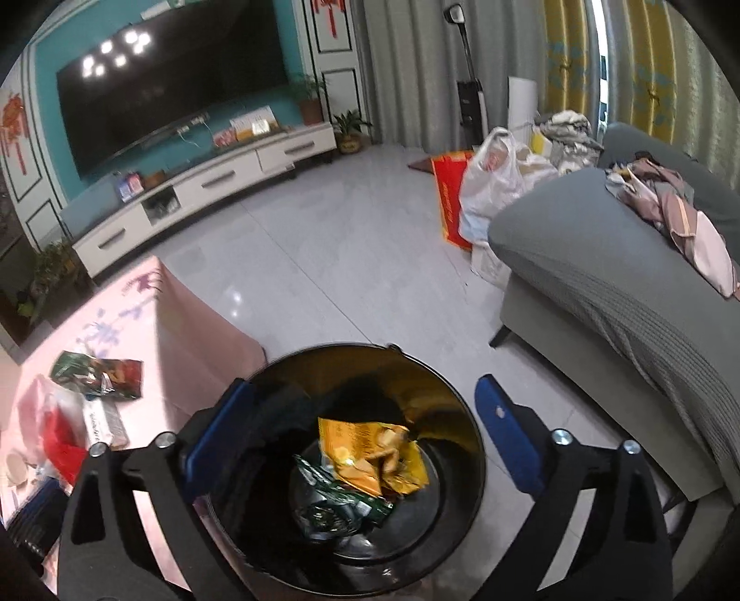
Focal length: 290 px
So how far away from us is pixel 237,192 in this picture? Roughly is fine. Don't use digits.
Answer:
One hundred seventy-nine centimetres.
What's the distance to pixel 309,184 from the camera position? Roughly is fine. Don't use digits.
Answer:
One hundred seventy-seven centimetres.
Determine whether pixel 310,435 is positioned farther from the camera than pixel 576,394.
Answer:
No.
is the camera less than 100 centimetres away from pixel 533,306
Answer:
Yes.
How much distance separates the camera from pixel 228,235? Roughly is fine. Don't use digits.
Answer:
One hundred forty-one centimetres.
Please give distance of pixel 310,435 from pixel 576,394. Roughly is fine. Don't use digits.
Answer:
Sixty-six centimetres.
